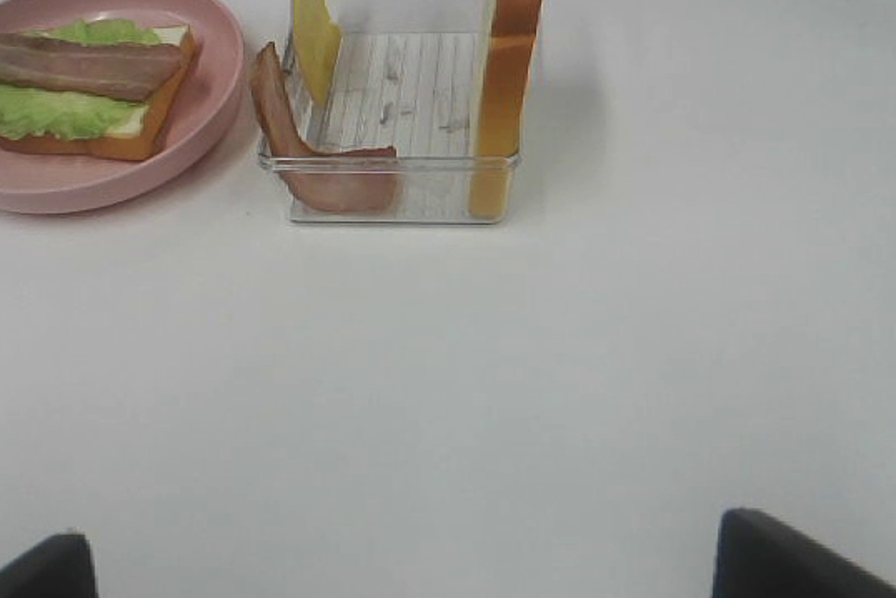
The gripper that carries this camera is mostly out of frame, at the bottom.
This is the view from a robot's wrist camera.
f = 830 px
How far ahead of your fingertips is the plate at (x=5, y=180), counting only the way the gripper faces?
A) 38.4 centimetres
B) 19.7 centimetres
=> A
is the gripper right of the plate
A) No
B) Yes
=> B
